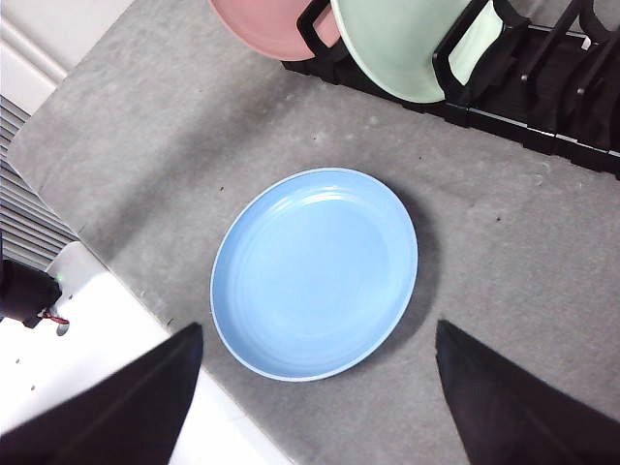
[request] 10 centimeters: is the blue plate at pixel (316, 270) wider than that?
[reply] Yep.
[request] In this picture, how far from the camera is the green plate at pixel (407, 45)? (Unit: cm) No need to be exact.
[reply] 39 centimeters.
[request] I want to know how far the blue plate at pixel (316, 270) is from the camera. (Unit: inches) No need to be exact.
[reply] 16 inches.
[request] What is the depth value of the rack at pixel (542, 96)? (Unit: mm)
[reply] 360 millimeters.
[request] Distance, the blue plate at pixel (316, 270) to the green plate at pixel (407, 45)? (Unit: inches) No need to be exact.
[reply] 9 inches.
